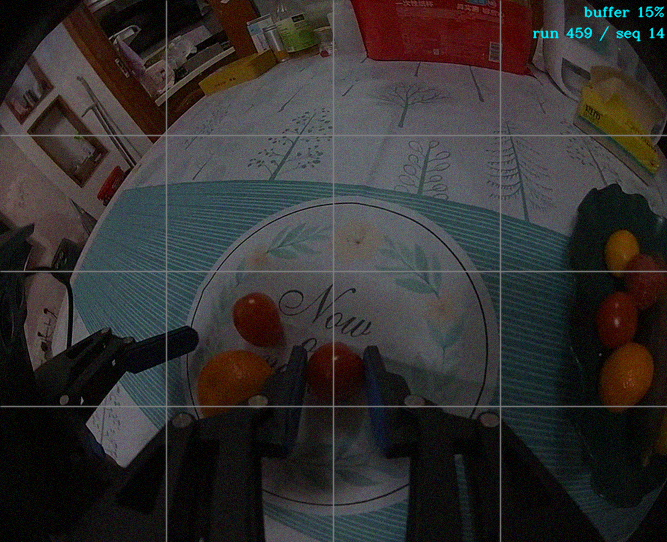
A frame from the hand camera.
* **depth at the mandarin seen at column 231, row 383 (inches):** 4.1
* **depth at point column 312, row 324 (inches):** 5.7
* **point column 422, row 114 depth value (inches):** 8.0
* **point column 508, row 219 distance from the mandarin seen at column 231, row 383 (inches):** 7.5
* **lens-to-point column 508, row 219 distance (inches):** 5.4
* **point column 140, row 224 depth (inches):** 10.1
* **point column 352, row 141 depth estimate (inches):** 8.0
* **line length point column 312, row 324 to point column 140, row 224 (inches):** 11.2
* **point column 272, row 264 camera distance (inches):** 6.6
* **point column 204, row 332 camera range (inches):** 6.3
